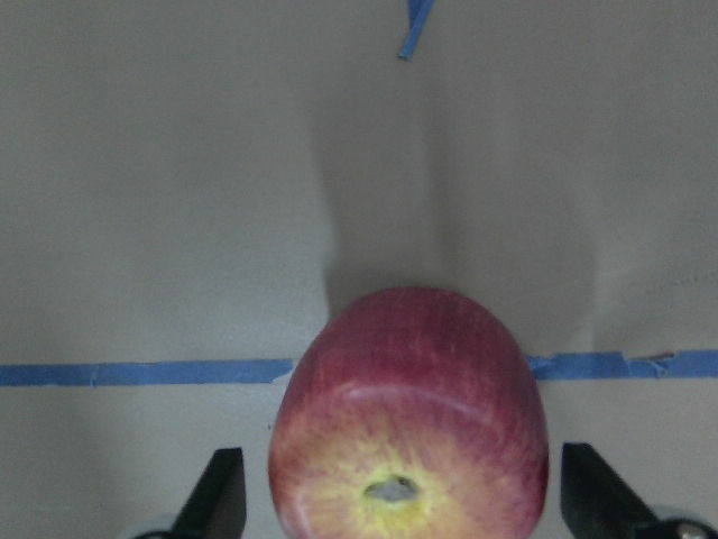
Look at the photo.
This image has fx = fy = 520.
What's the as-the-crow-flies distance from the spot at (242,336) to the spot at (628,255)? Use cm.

12.7

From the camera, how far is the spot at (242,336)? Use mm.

182

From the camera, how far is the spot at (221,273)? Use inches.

6.9

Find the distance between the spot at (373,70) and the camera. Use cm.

14.5

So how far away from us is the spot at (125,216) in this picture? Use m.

0.174

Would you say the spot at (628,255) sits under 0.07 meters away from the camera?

Nope

